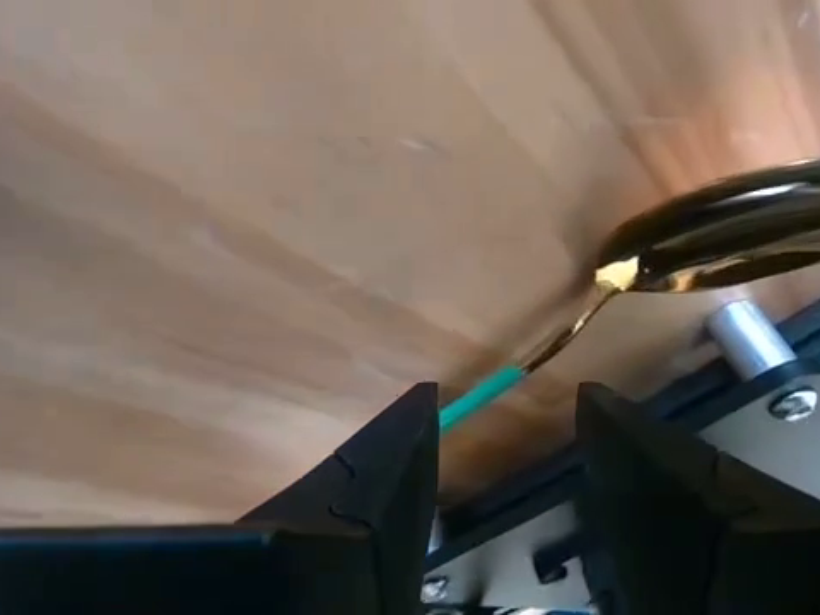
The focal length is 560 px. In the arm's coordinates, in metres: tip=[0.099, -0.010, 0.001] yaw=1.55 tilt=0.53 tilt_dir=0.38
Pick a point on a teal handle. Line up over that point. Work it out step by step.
Teal handle: pixel (479, 397)
Where the gripper would land: (496, 353)
Gap right in the picture: about -0.004 m
Gap up in the picture: about -0.013 m
Picture right, in the arm's axes = (cos(yaw), sin(yaw)) = (cos(1.55), sin(1.55)) = (0.021, 1.000)
Picture up, in the arm's axes = (-sin(yaw), cos(yaw)) = (-1.000, 0.021)
Move = gap right * picture right + gap up * picture up = -0.004 * (0.021, 1.000) + (-0.013) * (-1.000, 0.021) = (0.013, -0.004) m
Goal = tip + move = (0.099, -0.010) + (0.013, -0.004) = (0.112, -0.014) m
Length of the move = sqrt(0.013^2 + (-0.004)^2) = 0.014 m
Lined up before the move (within 0.02 m)? 0.014 < 0.02, so yes
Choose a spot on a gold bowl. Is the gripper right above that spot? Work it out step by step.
Gold bowl: pixel (778, 212)
Where the gripper would land: (496, 353)
Gap right in the picture: about 0.038 m
Gap up in the picture: about 0.042 m
Picture right, in the arm's axes = (cos(yaw), sin(yaw)) = (cos(1.55), sin(1.55)) = (0.021, 1.000)
Picture up, in the arm's axes = (-sin(yaw), cos(yaw)) = (-1.000, 0.021)
Move = gap right * picture right + gap up * picture up = 0.038 * (0.021, 1.000) + 0.042 * (-1.000, 0.021) = (-0.041, 0.039) m
Goal = tip + move = (0.099, -0.010) + (-0.041, 0.039) = (0.058, 0.029) m
Length of the move = sqrt((-0.041)^2 + 0.039^2) = 0.057 m
Lined up (within 0.02 m)? 0.057 >= 0.02, so no
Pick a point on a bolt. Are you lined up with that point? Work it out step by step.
Bolt: pixel (795, 402)
Where the gripper would land: (496, 353)
Gap right in the picture: about 0.060 m
Gap up in the picture: about -0.007 m
Picture right, in the arm's axes = (cos(yaw), sin(yaw)) = (cos(1.55), sin(1.55)) = (0.021, 1.000)
Picture up, in the arm's axes = (-sin(yaw), cos(yaw)) = (-1.000, 0.021)
Move = gap right * picture right + gap up * picture up = 0.060 * (0.021, 1.000) + (-0.007) * (-1.000, 0.021) = (0.008, 0.060) m
Goal = tip + move = (0.099, -0.010) + (0.008, 0.060) = (0.107, 0.050) m
Length of the move = sqrt(0.008^2 + 0.060^2) = 0.061 m
Lined up (within 0.02 m)? 0.061 >= 0.02, so no
